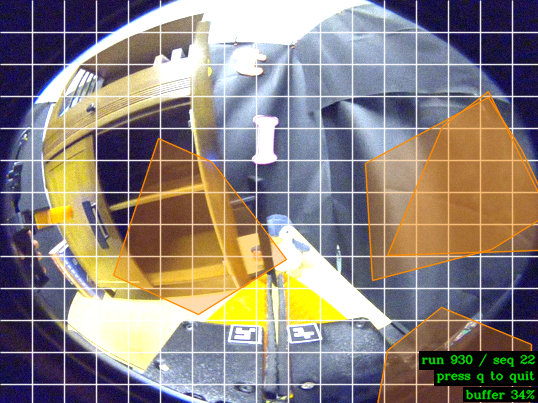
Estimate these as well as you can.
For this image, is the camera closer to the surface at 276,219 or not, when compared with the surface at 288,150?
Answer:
Yes
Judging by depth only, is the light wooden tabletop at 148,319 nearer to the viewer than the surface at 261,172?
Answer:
Yes
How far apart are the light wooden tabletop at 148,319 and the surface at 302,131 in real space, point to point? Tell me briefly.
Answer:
Close to 121.4 centimeters.
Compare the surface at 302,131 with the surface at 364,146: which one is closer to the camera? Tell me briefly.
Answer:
The surface at 364,146 sits closer.
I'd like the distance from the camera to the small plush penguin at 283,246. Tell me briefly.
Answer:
50.7 centimeters or so.
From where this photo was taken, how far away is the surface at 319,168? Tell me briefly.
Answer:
I'd say 99.1 centimeters.
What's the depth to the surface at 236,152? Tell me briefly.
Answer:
It's about 94.4 centimeters away.
